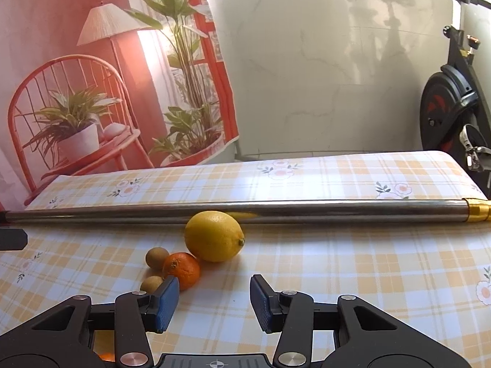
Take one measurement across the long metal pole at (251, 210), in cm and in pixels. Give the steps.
Real size ≈ 2.6 cm
Endpoints: (251, 201), (251, 223)
Size in pixels = 223 - 201 = 22 px
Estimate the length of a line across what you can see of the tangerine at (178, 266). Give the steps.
Real size ≈ 3.9 cm
Endpoints: (167, 257), (197, 281)
Size in pixels = sqrt((197 - 167)^2 + (281 - 257)^2) = 38 px
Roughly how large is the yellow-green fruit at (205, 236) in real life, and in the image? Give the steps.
Real size ≈ 6.2 cm
Endpoints: (184, 236), (244, 236)
Size in pixels = 244 - 184 = 60 px
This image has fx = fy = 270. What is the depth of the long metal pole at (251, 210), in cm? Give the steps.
Distance = focal length * real size / size in pixels = 270 * 2.6 / 22 = 31.9 cm
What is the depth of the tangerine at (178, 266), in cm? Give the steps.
Distance = focal length * real size / size in pixels = 270 * 3.9 / 38 = 27.7 cm
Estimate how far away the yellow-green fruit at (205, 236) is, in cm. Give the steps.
Distance = focal length * real size / size in pixels = 270 * 6.2 / 60 = 27.9 cm
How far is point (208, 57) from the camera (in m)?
0.981
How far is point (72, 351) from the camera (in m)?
0.054
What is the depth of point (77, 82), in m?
0.667
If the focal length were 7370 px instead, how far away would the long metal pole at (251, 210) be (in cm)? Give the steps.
Distance = focal length * real size / size in pixels = 7370 * 2.6 / 22 = 871.0 cm
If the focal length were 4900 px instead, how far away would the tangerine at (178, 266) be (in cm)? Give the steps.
Distance = focal length * real size / size in pixels = 4900 * 3.9 / 38 = 502.9 cm
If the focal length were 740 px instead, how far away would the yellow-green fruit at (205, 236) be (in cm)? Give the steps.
Distance = focal length * real size / size in pixels = 740 * 6.2 / 60 = 76.5 cm
